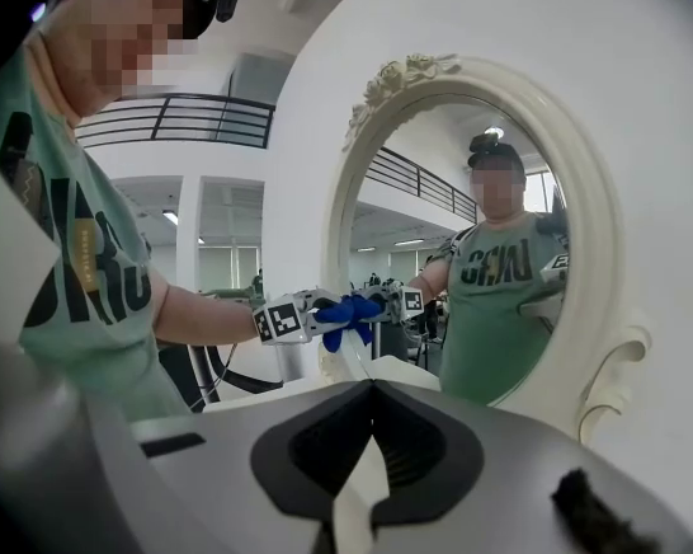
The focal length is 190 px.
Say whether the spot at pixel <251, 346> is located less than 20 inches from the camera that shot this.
No.
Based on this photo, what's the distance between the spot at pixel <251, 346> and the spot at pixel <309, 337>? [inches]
22 inches.
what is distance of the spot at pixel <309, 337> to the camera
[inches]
15 inches.
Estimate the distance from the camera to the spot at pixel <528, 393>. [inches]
4 inches.
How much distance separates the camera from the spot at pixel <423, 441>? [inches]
2 inches.
